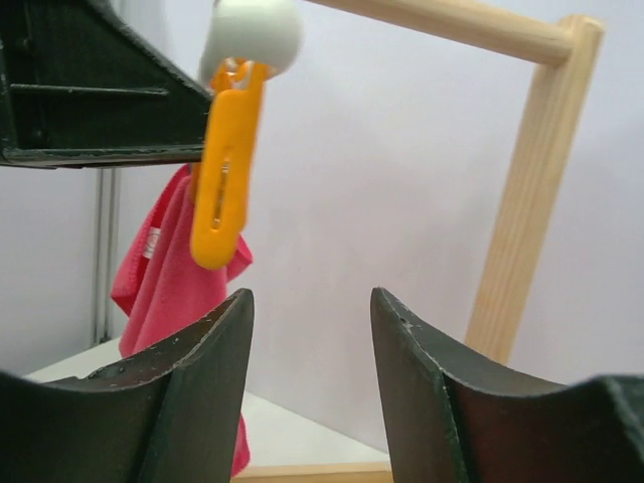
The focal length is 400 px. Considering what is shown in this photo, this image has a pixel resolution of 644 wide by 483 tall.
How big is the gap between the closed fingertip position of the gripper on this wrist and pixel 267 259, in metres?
0.534

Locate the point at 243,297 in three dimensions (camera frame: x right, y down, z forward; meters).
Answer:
(-0.026, 0.017, 0.131)

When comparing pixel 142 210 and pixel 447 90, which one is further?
pixel 142 210

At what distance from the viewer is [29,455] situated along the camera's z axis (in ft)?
0.123

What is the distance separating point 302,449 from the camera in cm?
60.8

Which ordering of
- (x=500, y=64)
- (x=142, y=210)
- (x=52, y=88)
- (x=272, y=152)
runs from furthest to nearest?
(x=142, y=210) → (x=272, y=152) → (x=500, y=64) → (x=52, y=88)

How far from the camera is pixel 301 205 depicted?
63.4cm

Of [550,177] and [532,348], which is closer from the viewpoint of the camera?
[550,177]

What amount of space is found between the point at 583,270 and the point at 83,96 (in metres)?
0.551

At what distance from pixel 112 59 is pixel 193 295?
0.133m

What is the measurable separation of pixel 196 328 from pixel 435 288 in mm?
508

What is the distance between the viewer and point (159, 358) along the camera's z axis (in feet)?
0.273

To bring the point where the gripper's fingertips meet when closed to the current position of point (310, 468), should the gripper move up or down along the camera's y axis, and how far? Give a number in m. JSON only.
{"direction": "down", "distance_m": 0.284}

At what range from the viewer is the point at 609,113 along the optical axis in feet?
1.502

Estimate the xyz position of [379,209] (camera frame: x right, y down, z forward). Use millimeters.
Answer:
(86, -52, 585)

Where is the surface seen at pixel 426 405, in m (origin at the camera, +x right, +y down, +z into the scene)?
(0.021, 0.032, 0.077)

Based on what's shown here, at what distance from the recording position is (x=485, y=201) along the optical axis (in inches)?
20.68

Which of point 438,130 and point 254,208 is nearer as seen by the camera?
point 438,130

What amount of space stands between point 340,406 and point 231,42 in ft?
2.082

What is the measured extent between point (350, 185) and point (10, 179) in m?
0.545

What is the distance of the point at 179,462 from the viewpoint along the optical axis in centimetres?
7.1

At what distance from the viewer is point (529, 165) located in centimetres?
33.7

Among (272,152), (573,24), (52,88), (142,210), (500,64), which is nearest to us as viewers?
(52,88)

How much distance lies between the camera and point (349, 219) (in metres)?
0.606

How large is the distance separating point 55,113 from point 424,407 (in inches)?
5.85

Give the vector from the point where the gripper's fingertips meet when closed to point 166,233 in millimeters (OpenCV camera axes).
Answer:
(-92, -27, 92)

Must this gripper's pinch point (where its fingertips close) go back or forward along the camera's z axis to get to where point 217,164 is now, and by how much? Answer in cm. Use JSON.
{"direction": "back", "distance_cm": 2.8}
